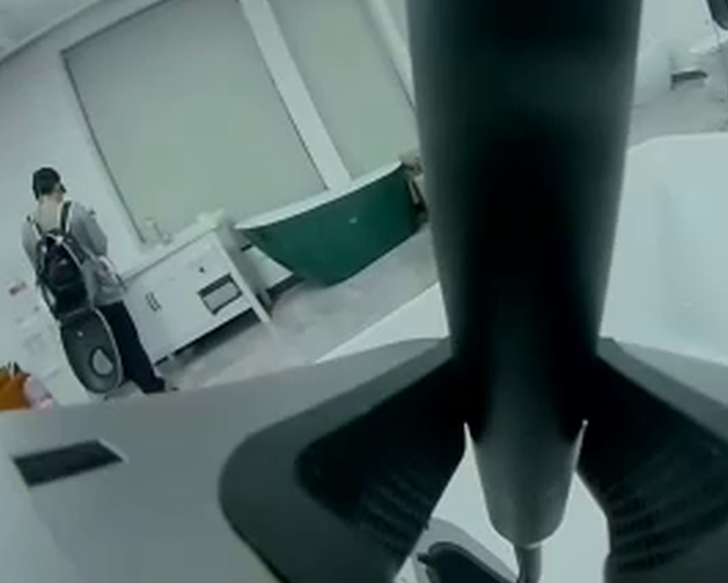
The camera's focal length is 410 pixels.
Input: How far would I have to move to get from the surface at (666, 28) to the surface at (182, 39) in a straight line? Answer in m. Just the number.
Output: 4.57
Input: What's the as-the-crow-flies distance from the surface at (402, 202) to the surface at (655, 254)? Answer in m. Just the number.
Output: 2.53
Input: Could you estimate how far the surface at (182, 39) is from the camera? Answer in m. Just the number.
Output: 3.33
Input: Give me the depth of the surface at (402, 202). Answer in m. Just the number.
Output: 3.33
